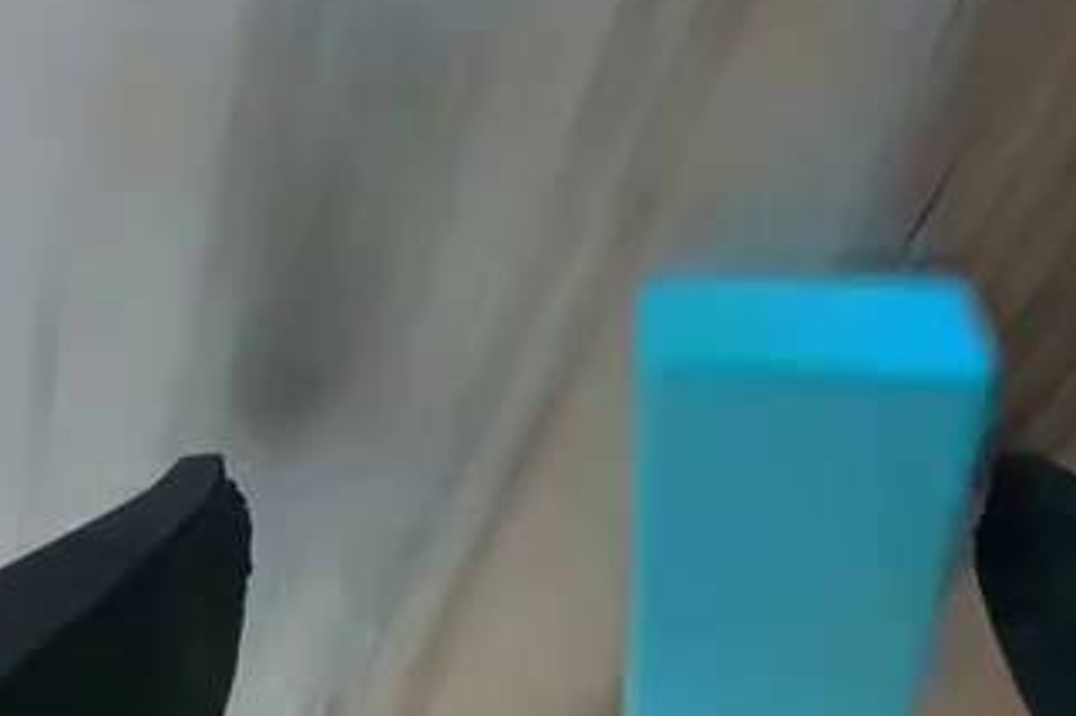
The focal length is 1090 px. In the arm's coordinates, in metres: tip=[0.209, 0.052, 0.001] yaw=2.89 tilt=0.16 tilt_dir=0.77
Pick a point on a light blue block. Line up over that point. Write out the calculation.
Light blue block: pixel (801, 536)
Where the gripper would land: (611, 510)
Gap right in the picture: about 0.016 m
Gap up in the picture: about 0.006 m, ignoring height (the point only appears below the landing spot because of the viewpoint)
Picture right, in the arm's axes = (cos(yaw), sin(yaw)) = (cos(2.89), sin(2.89)) = (-0.969, 0.249)
Picture up, in the arm's axes = (-sin(yaw), cos(yaw)) = (-0.249, -0.969)
Move = gap right * picture right + gap up * picture up = 0.016 * (-0.969, 0.249) + 0.006 * (-0.249, -0.969) = (-0.017, -0.002) m
Target = tip + move = (0.209, 0.052) + (-0.017, -0.002) = (0.192, 0.050) m
Length of the move = sqrt((-0.017)^2 + (-0.002)^2) = 0.017 m
Lined up to begin with (within 0.02 m)? 0.017 < 0.02, so yes
